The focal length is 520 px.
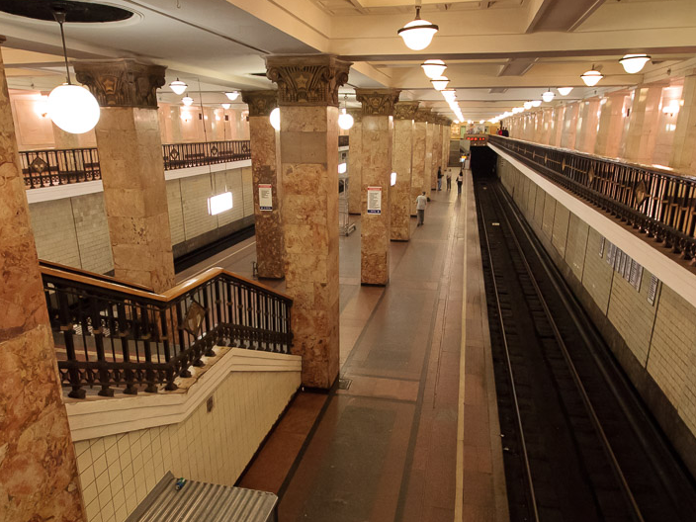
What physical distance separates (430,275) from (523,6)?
878 centimetres

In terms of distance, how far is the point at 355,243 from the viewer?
19.3 metres

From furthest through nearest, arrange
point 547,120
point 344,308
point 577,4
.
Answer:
point 547,120, point 344,308, point 577,4

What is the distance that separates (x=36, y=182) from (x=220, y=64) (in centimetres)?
591

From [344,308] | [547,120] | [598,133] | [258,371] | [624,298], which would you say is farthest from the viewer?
[547,120]

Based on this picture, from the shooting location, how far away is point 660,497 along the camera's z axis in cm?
666

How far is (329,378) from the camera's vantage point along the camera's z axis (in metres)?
8.78

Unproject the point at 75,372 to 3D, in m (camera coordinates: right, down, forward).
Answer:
(-2.05, 0.85, 3.90)

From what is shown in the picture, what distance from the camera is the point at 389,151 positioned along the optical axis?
14651 millimetres

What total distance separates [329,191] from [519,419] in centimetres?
483

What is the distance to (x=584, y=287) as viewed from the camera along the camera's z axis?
45.9 ft

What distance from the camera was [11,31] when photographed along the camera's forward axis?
654 cm

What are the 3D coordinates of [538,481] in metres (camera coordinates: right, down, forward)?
(2.61, 3.04, 6.89)

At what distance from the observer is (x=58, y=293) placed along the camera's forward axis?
3.83 m

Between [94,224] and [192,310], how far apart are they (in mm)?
11058

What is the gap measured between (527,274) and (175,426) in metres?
14.6

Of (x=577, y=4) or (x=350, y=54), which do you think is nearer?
(x=577, y=4)

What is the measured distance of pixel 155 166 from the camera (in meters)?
8.16

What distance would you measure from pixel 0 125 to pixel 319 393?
22.7 feet

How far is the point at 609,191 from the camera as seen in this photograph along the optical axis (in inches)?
391

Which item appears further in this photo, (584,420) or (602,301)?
(602,301)

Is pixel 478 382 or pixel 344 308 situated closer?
pixel 478 382

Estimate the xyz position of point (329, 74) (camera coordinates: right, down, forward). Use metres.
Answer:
(-0.26, -2.68, 7.85)
